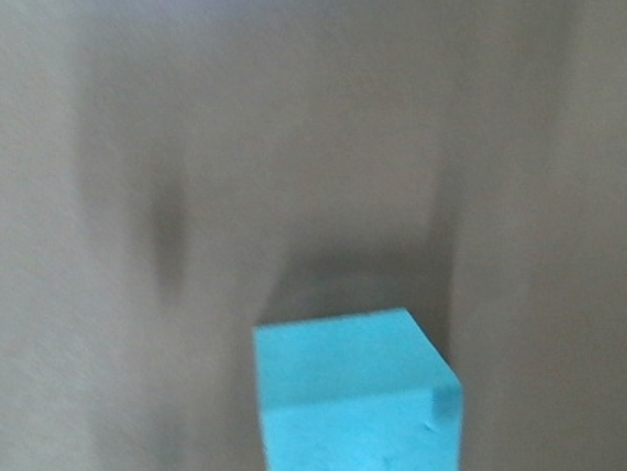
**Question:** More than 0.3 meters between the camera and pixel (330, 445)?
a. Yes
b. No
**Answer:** b

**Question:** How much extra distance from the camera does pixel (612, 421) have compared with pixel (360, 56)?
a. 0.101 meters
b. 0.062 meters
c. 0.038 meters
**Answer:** b

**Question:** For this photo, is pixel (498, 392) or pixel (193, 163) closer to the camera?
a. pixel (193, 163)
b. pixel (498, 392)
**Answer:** a

